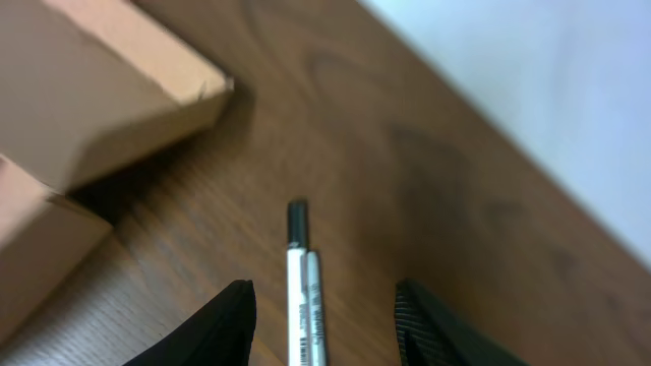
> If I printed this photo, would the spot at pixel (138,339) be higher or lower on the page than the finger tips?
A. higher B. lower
B. lower
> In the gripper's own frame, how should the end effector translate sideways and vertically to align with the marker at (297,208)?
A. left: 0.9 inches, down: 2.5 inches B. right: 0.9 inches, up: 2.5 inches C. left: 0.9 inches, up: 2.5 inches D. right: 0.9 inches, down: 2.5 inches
A. left: 0.9 inches, down: 2.5 inches
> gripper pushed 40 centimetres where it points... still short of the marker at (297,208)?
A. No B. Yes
A. No
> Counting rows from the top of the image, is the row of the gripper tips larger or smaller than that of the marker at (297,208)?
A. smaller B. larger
B. larger
